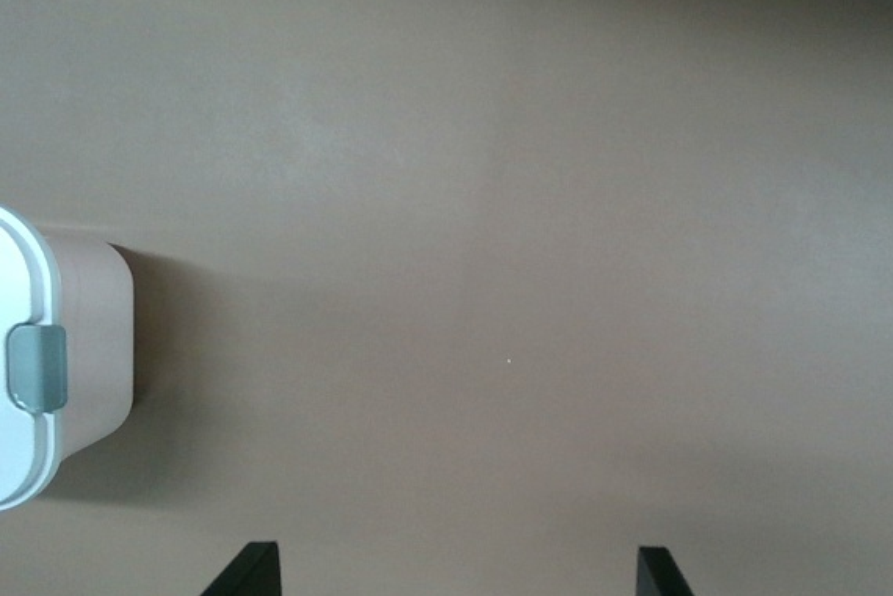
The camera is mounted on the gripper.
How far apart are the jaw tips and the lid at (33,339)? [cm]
approximately 39.0 centimetres

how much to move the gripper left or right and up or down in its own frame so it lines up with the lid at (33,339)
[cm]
left 30.1 centimetres, then up 3.3 centimetres

